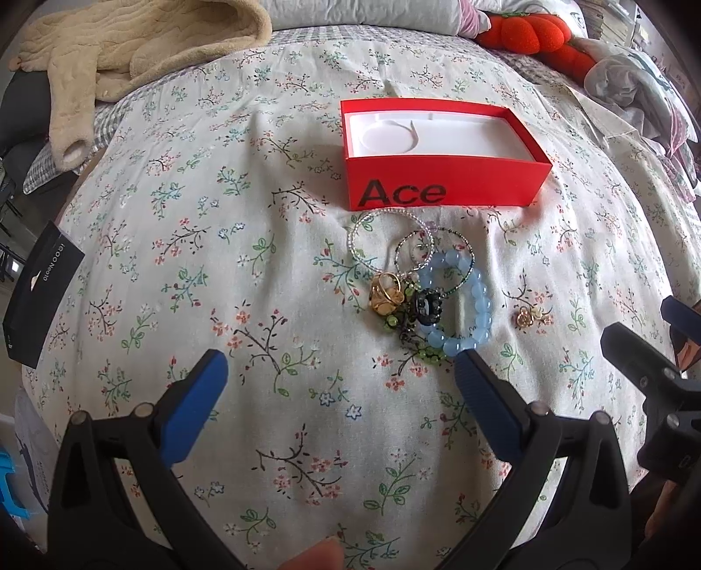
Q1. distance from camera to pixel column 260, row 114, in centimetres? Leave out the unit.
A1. 29.1

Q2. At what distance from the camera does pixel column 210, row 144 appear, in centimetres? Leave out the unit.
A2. 27.4

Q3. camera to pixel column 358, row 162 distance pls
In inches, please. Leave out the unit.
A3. 6.9

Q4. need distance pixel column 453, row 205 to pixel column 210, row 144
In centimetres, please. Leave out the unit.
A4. 28.1

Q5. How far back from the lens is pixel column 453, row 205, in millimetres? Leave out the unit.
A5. 214

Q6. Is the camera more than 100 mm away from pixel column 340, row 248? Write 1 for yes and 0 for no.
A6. 1

